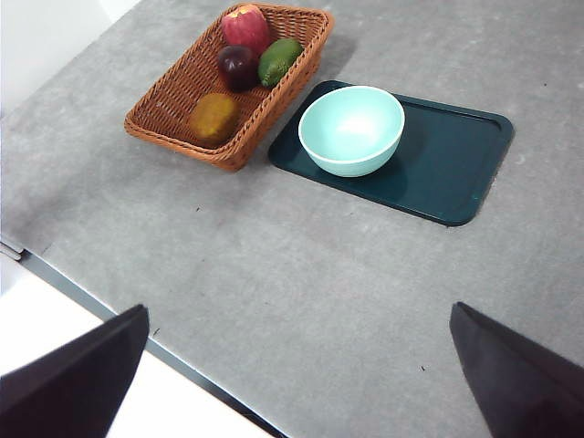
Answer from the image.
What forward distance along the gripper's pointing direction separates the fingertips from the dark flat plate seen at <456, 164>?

Approx. 35.4 cm.

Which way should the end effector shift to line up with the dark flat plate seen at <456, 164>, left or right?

Right for the dark flat plate seen at <456, 164>.

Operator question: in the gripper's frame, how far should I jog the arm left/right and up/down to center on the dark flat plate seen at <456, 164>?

The gripper should go 17.8 cm to the right and 4.1 cm down.

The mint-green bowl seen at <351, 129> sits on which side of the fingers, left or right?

Right, no doubt.

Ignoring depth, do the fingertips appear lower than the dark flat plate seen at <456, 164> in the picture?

Yes.

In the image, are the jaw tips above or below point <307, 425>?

The jaw tips appear above point <307, 425> in the image.

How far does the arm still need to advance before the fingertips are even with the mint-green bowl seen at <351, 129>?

About 41.5 cm along the axis.

